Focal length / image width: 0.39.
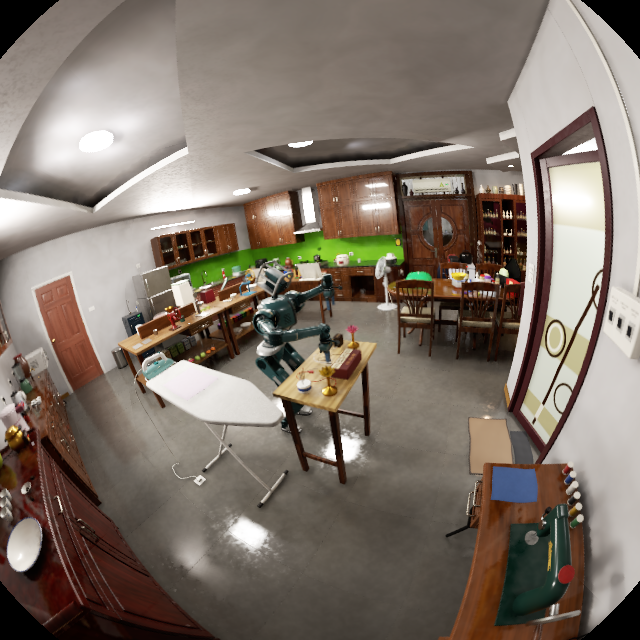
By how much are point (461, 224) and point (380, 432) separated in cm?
443.4

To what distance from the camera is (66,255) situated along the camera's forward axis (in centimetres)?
265.8

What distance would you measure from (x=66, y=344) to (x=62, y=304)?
28.29 inches

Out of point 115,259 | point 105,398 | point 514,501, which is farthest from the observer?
point 115,259

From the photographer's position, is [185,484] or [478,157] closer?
[185,484]

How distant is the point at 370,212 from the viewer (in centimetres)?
471.2

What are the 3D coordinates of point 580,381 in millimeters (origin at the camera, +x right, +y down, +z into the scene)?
(1198, 283, 665)

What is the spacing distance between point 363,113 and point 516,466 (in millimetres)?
2701

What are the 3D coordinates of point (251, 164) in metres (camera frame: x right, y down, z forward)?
(-0.939, -2.131, 2.863)

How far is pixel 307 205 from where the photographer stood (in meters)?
5.459

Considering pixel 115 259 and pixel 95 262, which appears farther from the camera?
pixel 115 259

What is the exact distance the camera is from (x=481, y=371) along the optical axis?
2.383 metres

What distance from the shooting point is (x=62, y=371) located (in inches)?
105.19

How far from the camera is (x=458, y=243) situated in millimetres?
4452

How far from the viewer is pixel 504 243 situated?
12.954ft

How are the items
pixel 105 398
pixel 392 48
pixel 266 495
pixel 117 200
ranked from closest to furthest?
pixel 392 48
pixel 266 495
pixel 117 200
pixel 105 398

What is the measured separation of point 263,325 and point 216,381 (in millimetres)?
452

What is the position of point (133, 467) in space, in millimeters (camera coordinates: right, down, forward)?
(-1778, 1406, 1603)

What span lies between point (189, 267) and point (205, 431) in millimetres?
4358

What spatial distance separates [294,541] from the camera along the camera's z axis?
109.9cm

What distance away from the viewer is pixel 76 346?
2.979 meters

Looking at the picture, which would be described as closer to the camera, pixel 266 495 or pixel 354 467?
pixel 266 495

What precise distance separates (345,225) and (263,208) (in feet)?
7.497
